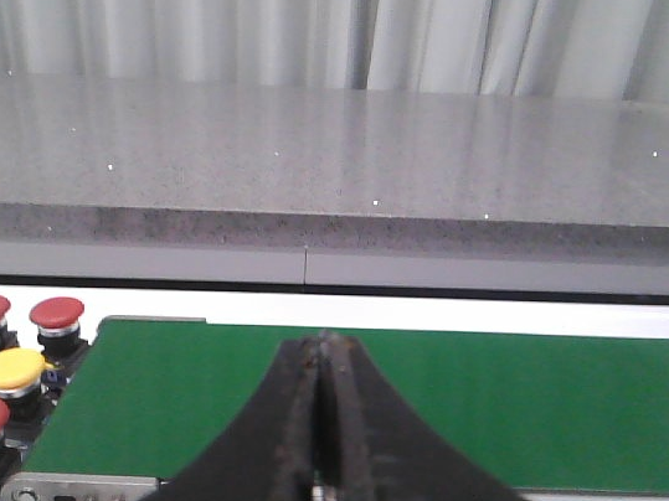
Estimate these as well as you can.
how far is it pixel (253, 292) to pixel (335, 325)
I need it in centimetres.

10.8 centimetres

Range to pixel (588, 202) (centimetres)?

65.0 centimetres

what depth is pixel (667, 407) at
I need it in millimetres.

405 millimetres

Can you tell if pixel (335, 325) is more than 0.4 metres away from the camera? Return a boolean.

true

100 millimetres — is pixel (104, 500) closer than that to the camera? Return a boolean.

false

